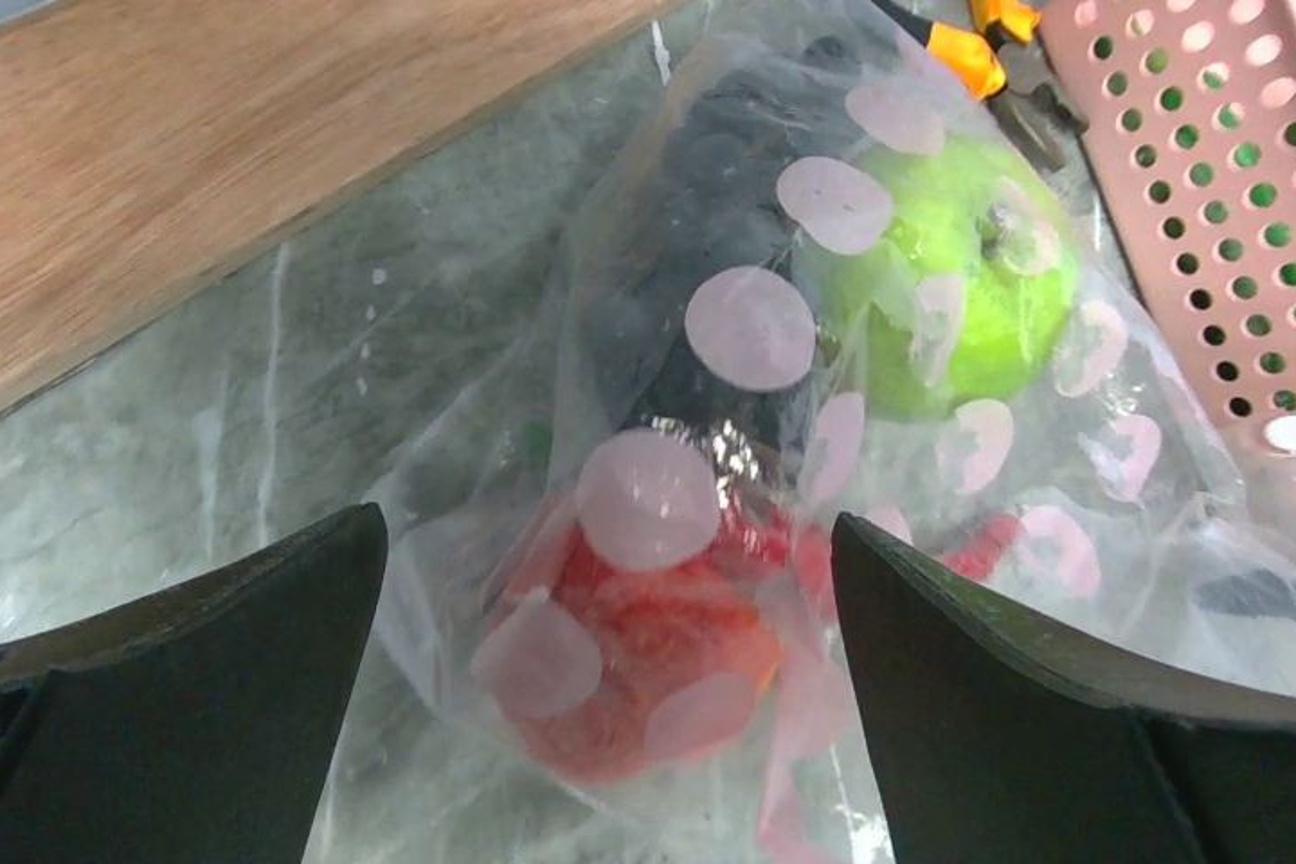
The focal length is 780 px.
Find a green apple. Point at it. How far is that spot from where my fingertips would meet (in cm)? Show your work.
Where the fingertips would meet: at (606, 528), depth: about 14.9 cm
Green apple: at (972, 243), depth: about 18.4 cm
Forward = object depth - fingertip depth = 18.4 - 14.9 = 3.5 cm
Right of the fingertips: about 8.6 cm
Down from the fingertips: about -6.3 cm
Distance = sqrt(forward^2 + right^2 + down^2) = sqrt(3.5^2 + 8.6^2 + (-6.3)^2) = 11.2 cm
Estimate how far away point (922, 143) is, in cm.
18.7
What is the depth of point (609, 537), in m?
0.147
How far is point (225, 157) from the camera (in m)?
0.180
